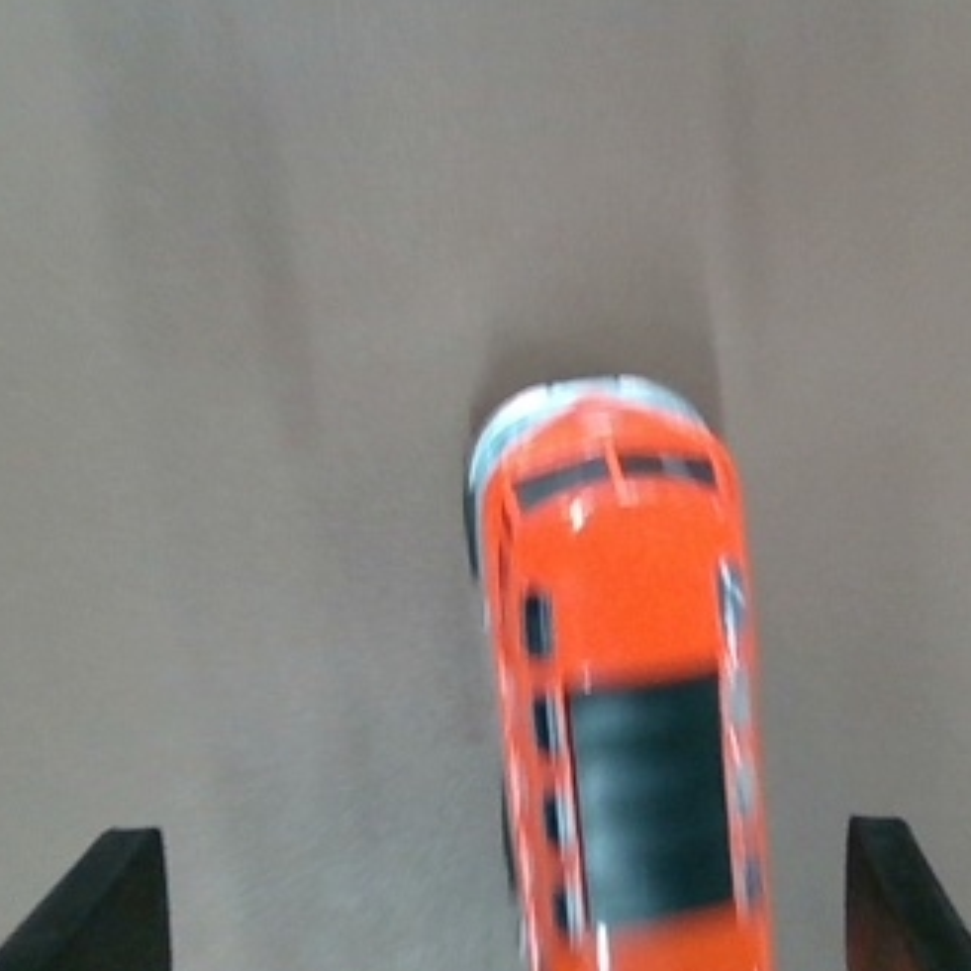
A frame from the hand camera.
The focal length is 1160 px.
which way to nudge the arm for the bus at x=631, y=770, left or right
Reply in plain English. Right, I think.
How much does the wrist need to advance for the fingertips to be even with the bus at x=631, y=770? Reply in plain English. Roughly 3.2 centimeters.
